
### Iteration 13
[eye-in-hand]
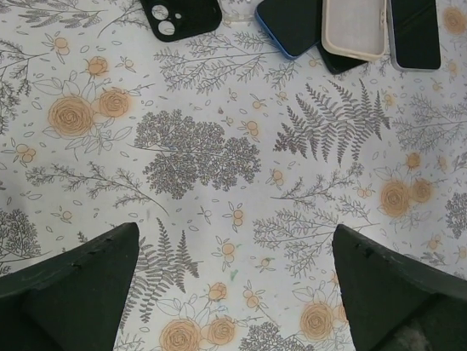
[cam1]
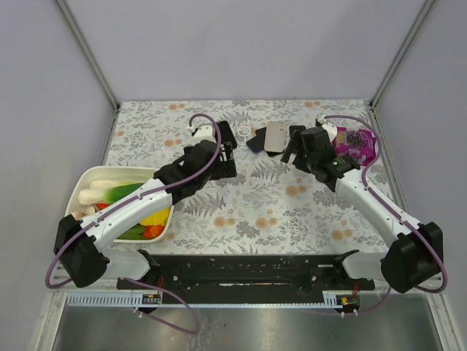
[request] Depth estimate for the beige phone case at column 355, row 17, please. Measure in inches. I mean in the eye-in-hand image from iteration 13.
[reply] About 14.9 in.

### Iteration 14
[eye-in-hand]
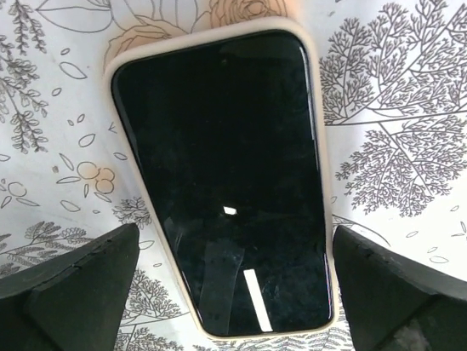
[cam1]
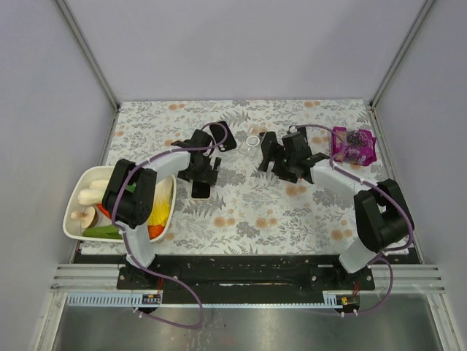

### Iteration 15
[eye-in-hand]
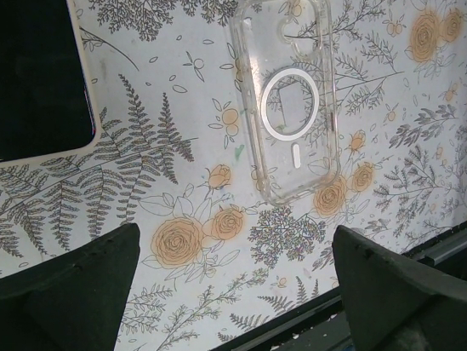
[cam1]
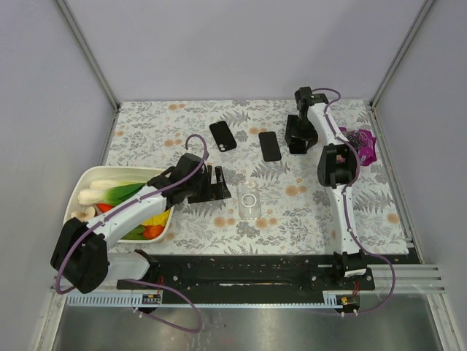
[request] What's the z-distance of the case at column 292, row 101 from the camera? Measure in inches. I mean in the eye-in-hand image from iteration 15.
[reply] About 10.2 in.
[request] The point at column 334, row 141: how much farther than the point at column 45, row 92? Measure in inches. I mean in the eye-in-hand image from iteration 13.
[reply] About 2.8 in.
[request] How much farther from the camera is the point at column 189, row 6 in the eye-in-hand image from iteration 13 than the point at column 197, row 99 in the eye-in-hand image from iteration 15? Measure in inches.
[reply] 5.1 in.
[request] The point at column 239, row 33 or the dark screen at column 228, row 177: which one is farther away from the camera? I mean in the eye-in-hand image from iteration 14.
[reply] The dark screen at column 228, row 177.
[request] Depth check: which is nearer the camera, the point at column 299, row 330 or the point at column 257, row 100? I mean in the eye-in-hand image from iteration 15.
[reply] The point at column 257, row 100.
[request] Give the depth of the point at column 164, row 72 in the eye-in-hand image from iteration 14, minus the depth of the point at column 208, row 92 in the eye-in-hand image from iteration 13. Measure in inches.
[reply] -9.4 in.
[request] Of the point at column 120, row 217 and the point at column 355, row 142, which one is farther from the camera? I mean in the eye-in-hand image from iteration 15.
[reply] The point at column 355, row 142.
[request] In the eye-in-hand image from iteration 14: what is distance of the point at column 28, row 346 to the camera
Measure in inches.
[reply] About 2.8 in.
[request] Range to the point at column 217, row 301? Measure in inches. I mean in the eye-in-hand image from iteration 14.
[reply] About 6.5 in.
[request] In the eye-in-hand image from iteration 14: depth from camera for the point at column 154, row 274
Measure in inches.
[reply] About 6.8 in.
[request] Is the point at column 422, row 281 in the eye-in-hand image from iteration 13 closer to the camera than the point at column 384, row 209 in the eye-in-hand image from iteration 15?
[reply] Yes.
